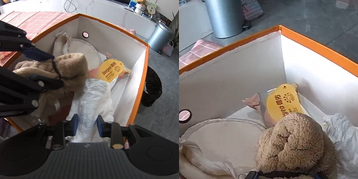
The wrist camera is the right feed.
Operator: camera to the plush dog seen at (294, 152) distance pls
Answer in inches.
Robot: 5.4 inches.
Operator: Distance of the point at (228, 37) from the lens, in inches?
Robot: 60.1 inches.
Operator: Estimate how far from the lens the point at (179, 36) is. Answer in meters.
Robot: 1.448 meters.
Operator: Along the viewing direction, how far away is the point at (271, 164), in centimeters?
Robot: 13.8 centimeters.
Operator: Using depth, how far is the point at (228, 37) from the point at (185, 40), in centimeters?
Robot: 31.5 centimeters.
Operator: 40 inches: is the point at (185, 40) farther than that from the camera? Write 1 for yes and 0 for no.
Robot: 1
